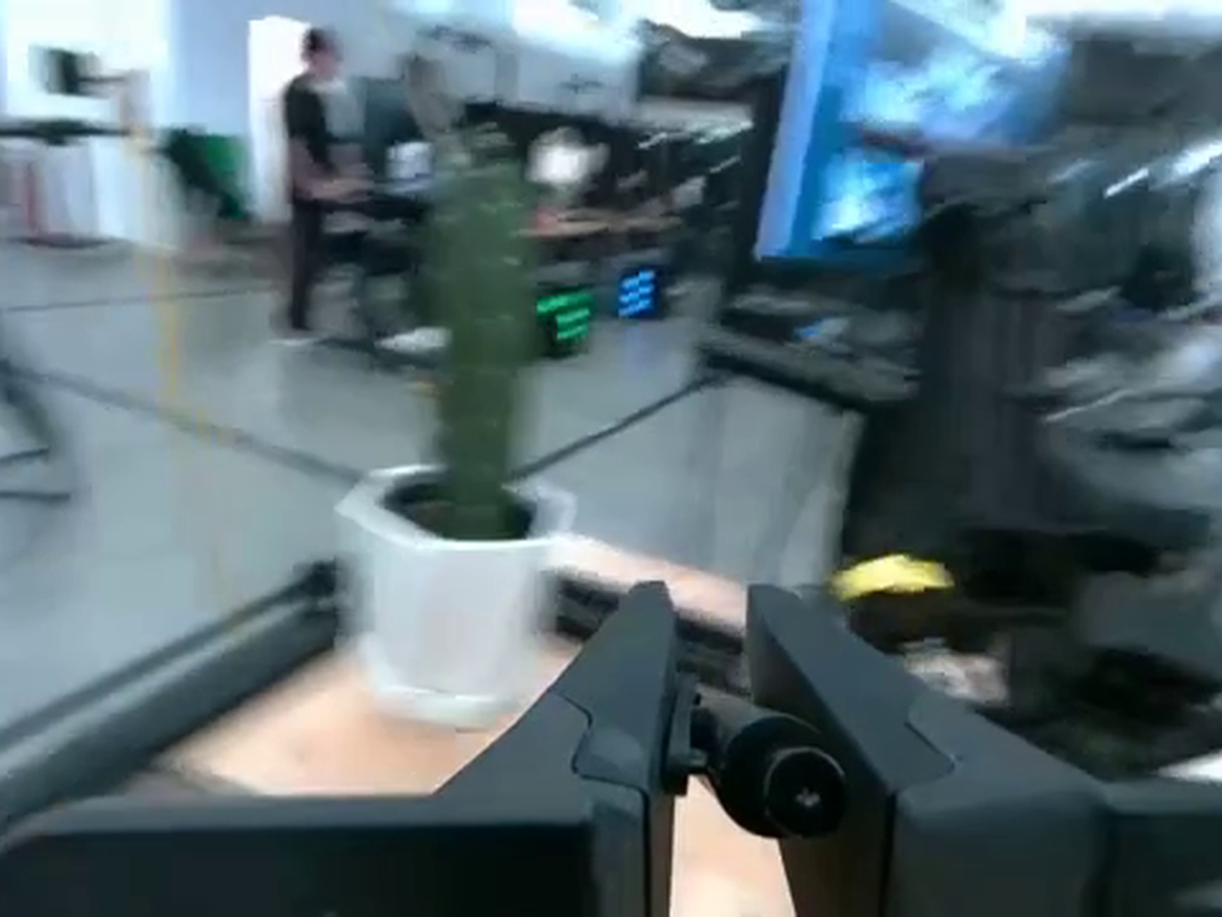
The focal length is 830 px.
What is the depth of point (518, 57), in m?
5.083
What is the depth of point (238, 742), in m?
0.507
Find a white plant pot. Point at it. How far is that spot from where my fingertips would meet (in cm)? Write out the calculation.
Where the fingertips would meet: at (701, 611), depth ≈ 11.0 cm
White plant pot: at (451, 597), depth ≈ 50.6 cm
Forward = object depth - fingertip depth = 50.6 - 11.0 = 39.6 cm
Right of the fingertips ≈ -11.6 cm
Down from the fingertips ≈ 6.1 cm
Distance = √(forward² + right² + down²) = √(39.6² + (-11.6)² + 6.1²) = 41.7 cm
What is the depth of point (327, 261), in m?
4.355
